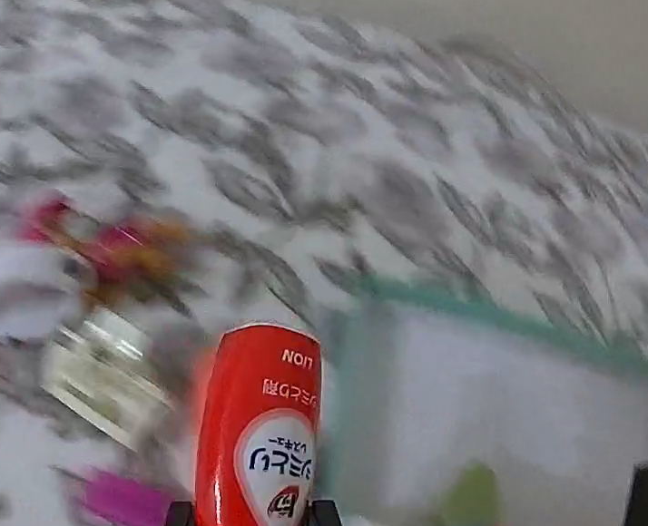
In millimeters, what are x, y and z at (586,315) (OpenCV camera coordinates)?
(173, 27, 338)

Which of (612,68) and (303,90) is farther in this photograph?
(612,68)

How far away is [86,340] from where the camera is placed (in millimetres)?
202

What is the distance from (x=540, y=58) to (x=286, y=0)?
246mm

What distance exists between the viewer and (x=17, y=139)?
309mm

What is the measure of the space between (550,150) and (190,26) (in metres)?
0.301

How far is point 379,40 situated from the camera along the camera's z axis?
1.502 feet

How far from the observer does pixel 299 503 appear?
104 mm

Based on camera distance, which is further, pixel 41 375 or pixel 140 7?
pixel 140 7

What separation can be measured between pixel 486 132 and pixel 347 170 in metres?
0.136

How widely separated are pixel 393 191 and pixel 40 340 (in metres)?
0.223

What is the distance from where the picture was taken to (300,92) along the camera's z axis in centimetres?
38.7

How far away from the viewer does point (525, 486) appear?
0.255m

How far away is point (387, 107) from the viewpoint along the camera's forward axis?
0.400 metres

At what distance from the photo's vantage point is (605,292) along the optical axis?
355 millimetres

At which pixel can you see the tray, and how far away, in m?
(521, 406), 0.280 m

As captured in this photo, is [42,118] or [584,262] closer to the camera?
[42,118]

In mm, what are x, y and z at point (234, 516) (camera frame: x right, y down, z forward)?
(-17, 48, 98)
